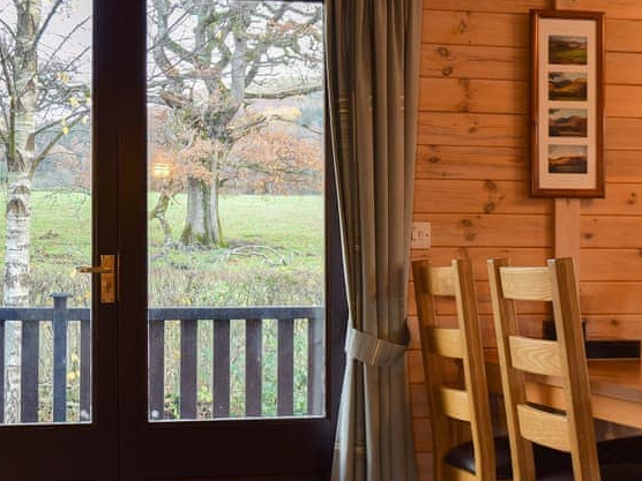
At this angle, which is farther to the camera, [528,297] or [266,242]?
[266,242]

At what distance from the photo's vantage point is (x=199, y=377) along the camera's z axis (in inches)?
130

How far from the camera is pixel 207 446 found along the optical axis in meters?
3.26

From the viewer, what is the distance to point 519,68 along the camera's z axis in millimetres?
3439

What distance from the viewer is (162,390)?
3.26m

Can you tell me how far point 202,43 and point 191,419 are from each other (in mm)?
1335

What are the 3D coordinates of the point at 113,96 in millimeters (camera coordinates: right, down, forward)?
(-720, -501, 3243)

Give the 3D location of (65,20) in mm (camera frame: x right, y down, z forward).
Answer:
(-890, -768, 3249)

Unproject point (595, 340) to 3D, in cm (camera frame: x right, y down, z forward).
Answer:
(92, 34, 314)

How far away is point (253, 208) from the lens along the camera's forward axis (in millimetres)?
3352

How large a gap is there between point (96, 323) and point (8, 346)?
312mm

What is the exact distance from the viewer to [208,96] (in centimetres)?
333

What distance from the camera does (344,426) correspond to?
3180 mm

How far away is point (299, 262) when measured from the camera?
3.38 metres

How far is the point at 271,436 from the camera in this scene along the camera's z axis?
331cm

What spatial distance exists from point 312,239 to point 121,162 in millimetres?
728

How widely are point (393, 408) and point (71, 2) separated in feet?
5.88

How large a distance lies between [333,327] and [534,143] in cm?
98

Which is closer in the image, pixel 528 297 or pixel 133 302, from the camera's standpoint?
pixel 528 297

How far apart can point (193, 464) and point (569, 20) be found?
2.10 meters
